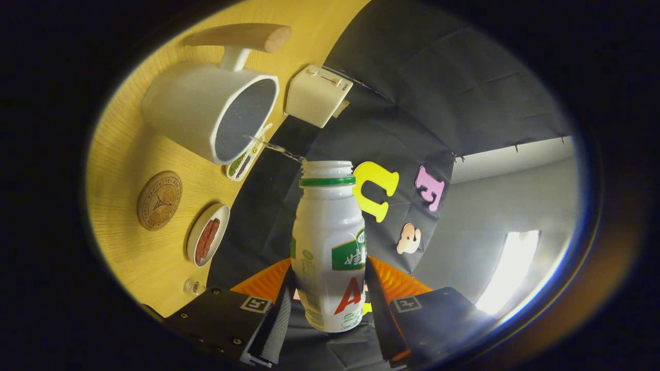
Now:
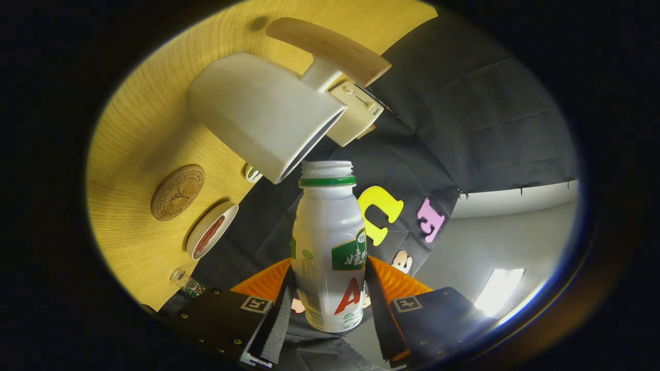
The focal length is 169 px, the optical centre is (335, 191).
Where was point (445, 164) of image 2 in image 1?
[433, 130]
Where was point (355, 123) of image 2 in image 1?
[326, 102]
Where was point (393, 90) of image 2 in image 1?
[363, 66]
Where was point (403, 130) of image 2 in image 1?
[383, 103]
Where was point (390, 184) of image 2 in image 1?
[381, 157]
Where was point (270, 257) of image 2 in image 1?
[277, 253]
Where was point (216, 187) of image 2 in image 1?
[199, 191]
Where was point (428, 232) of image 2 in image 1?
[430, 200]
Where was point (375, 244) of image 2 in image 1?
[378, 221]
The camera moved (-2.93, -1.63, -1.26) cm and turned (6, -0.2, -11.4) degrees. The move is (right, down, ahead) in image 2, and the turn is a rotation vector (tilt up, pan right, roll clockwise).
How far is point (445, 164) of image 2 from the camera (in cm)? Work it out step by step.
In image 1: (433, 130)
Lens distortion: too large to triangulate
Depth: about 121.2 cm
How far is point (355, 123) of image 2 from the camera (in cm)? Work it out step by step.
In image 1: (326, 102)
Lens distortion: too large to triangulate
Depth: about 45.2 cm
